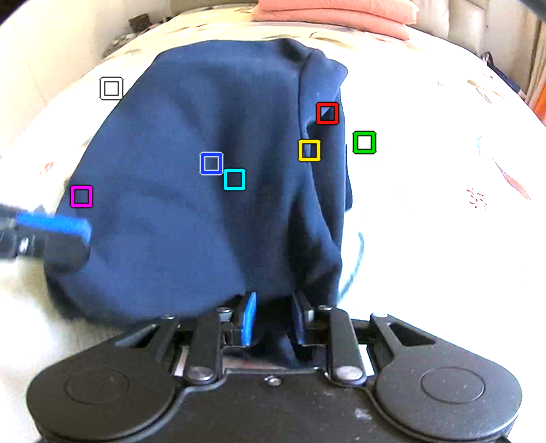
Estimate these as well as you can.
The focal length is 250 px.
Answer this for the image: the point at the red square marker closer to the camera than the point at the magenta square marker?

no

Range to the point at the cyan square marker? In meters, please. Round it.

0.14 m

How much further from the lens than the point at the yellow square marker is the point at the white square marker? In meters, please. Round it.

0.27 m

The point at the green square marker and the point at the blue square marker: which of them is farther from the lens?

the point at the green square marker

